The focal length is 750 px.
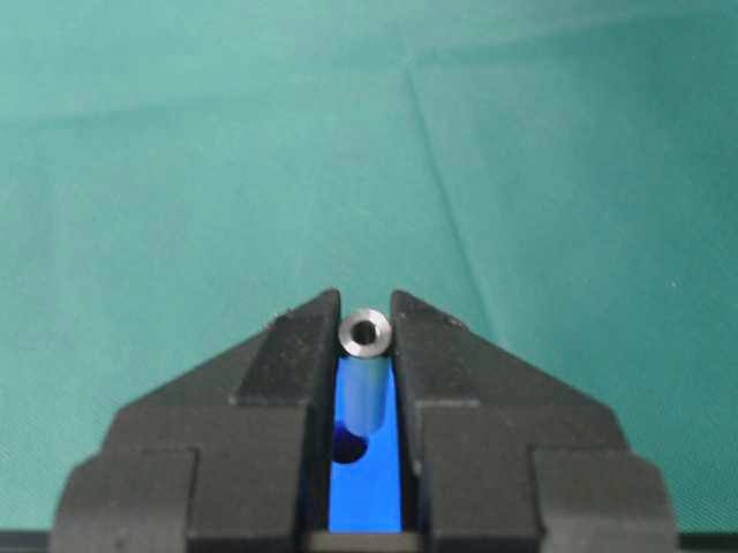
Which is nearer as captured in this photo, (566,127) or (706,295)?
(706,295)

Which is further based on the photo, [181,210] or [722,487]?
[181,210]

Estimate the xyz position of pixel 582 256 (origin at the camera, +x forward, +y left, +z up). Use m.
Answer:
(0.300, -0.087, 0.012)

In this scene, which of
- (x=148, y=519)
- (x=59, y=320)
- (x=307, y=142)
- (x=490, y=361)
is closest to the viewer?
(x=148, y=519)

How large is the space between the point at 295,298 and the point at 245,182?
2.46 inches

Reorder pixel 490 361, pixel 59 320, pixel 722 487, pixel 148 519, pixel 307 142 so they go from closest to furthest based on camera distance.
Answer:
pixel 148 519 < pixel 490 361 < pixel 722 487 < pixel 59 320 < pixel 307 142

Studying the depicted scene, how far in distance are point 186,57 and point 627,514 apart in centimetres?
33.3

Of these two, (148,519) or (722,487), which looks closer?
(148,519)

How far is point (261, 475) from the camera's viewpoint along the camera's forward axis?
0.081 meters

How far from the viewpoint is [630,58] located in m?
0.358

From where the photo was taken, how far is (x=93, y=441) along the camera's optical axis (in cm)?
26.2

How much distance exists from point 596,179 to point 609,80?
0.200ft

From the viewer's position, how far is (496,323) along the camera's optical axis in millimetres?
284

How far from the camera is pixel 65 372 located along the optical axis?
10.84 inches

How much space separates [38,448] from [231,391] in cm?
19.2

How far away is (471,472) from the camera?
82 mm

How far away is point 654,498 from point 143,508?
0.054 meters

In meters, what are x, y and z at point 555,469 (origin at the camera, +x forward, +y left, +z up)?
(0.082, -0.021, -0.020)

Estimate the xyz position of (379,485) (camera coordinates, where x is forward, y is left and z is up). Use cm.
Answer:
(20.9, -0.4, -5.5)

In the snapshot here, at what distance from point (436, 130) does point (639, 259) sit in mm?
104

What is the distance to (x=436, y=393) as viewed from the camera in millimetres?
101

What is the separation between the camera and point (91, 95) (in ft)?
1.141

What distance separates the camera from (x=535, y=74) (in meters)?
0.353
